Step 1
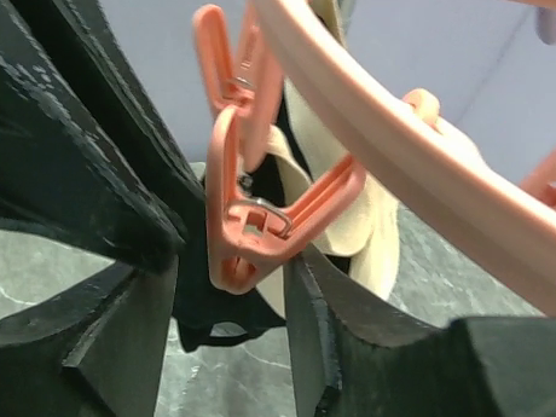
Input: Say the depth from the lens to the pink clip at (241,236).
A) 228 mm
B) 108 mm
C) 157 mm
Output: B
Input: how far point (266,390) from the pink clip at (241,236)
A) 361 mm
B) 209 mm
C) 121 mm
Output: A
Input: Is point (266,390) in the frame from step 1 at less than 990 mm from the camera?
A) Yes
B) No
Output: A
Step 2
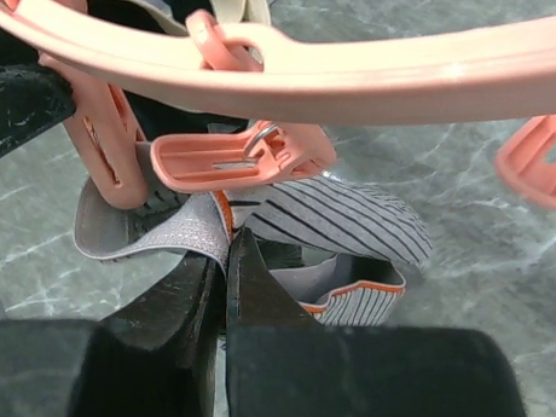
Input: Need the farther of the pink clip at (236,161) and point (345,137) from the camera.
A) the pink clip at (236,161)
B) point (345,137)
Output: B
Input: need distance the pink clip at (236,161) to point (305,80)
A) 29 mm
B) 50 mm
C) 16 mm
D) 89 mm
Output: B
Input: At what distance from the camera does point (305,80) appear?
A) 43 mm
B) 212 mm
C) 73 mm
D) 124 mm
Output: C
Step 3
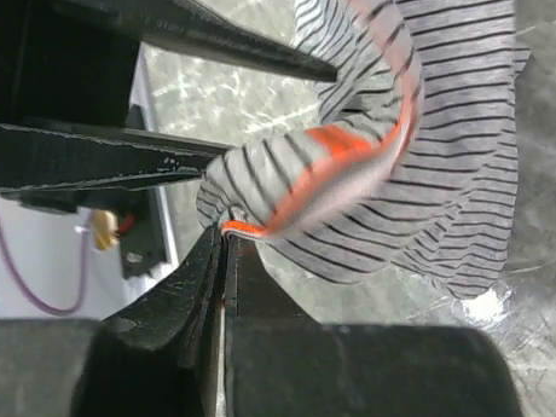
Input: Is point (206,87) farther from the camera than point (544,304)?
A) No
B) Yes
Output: B
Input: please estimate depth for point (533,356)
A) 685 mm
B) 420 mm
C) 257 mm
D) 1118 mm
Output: C
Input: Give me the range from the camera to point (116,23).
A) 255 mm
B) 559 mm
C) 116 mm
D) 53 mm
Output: C
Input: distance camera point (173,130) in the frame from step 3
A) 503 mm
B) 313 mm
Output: A
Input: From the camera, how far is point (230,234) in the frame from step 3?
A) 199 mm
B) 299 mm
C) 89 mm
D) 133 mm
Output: D
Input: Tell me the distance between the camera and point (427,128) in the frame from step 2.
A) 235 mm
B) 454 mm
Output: B
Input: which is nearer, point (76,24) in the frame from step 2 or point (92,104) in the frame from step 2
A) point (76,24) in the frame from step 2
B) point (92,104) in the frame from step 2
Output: A
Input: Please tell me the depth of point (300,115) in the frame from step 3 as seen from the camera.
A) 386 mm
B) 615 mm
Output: A
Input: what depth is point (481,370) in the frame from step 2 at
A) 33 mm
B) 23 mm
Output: A
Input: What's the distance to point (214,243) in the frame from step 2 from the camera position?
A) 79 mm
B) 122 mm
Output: B
